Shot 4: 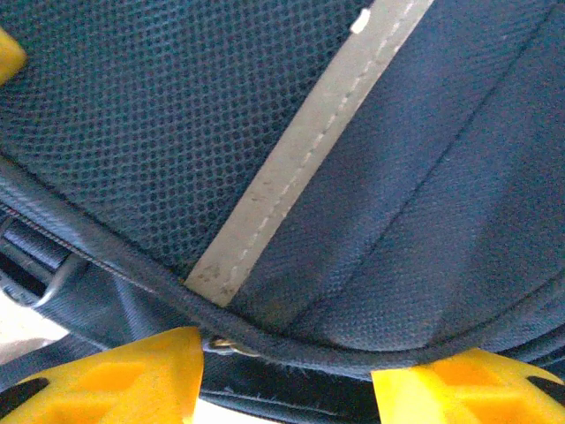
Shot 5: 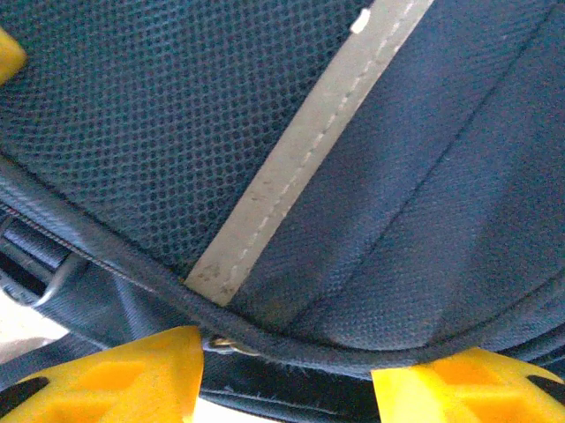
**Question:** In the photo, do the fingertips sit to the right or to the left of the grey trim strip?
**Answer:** left

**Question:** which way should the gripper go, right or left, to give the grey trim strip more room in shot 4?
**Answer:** left

